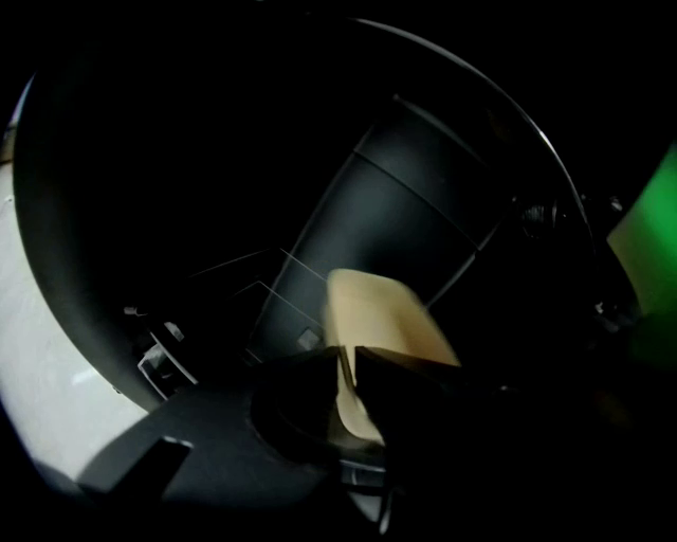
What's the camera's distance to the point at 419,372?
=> 6.1 cm.
